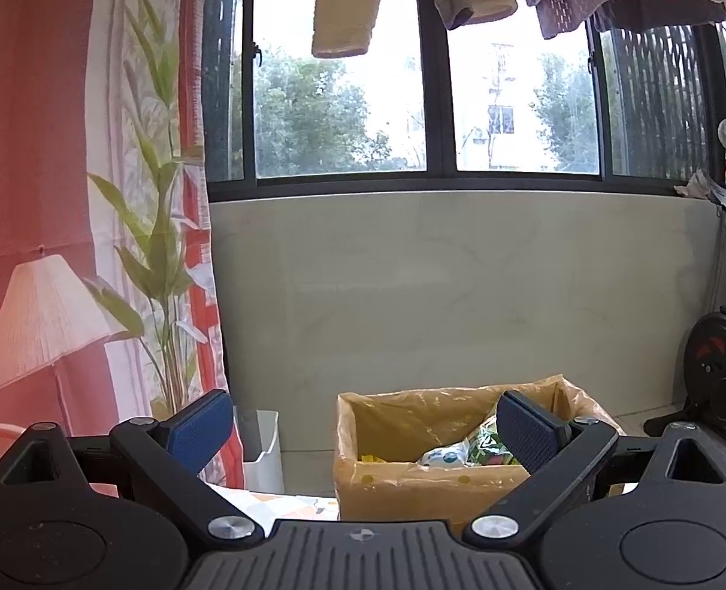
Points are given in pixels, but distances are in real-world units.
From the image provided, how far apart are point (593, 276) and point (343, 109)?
1.182 m

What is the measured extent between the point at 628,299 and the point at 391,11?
5.025 feet

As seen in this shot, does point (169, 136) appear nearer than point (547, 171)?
Yes

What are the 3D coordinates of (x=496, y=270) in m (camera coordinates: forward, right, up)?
(1.604, 0.494, 0.090)

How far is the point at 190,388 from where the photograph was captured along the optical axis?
784mm

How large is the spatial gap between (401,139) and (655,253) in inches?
46.11

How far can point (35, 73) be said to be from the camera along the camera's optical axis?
362 mm

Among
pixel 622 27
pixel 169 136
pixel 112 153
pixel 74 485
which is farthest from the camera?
pixel 622 27

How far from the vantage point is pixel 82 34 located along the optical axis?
0.430 metres

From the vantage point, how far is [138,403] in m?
0.607

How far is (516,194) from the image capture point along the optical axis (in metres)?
1.557

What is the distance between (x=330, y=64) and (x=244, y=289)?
3.041 feet

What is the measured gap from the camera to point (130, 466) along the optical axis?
0.078m

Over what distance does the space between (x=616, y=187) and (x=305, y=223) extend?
4.272 ft

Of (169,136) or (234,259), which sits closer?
(169,136)

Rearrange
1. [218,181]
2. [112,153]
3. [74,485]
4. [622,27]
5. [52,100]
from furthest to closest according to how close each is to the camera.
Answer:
[218,181] > [622,27] > [112,153] > [52,100] > [74,485]

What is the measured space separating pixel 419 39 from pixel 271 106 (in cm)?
64.8

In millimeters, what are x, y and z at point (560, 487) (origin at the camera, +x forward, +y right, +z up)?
(70, 35, -35)

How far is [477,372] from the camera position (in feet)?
5.510

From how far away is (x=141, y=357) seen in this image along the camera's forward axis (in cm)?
62.3

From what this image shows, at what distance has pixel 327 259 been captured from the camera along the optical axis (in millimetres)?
1570

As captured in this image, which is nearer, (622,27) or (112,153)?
(112,153)

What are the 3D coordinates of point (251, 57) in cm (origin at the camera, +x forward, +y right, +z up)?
(153.4, -43.7, 92.8)
